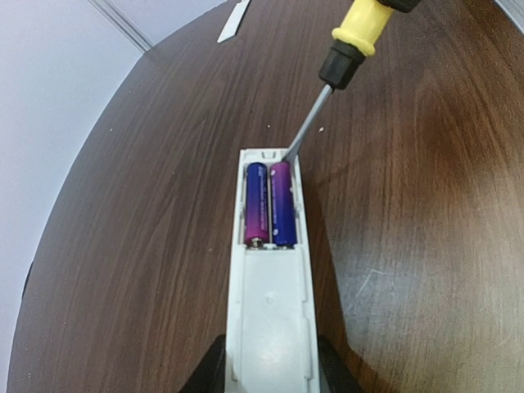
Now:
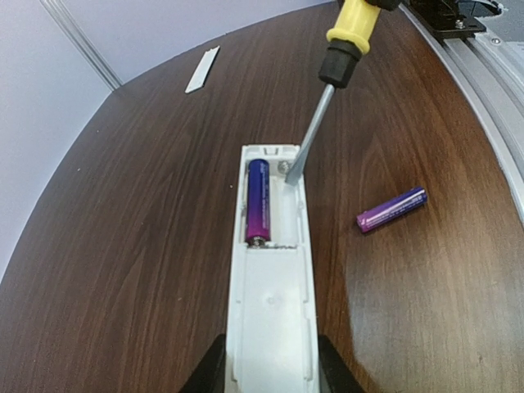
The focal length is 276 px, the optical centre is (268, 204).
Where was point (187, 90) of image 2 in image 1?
[219, 40]
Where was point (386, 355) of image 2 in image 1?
[448, 318]
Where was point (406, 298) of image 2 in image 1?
[473, 248]
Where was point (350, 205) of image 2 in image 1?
[404, 139]
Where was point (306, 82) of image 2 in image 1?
hidden
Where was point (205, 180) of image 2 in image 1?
[241, 122]
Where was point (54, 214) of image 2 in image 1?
[87, 175]
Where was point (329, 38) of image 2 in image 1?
moved
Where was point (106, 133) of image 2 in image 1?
[138, 92]
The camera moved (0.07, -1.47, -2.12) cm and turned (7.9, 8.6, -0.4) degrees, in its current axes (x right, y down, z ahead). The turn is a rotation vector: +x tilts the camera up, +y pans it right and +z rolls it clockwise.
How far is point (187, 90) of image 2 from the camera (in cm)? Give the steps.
Same point in image 1: (219, 40)
Lens distortion: too large to triangulate
Estimated depth ≈ 37.1 cm
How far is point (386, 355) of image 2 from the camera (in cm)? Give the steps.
Same point in image 1: (448, 318)
Lens distortion: too large to triangulate
Estimated depth ≈ 10.8 cm
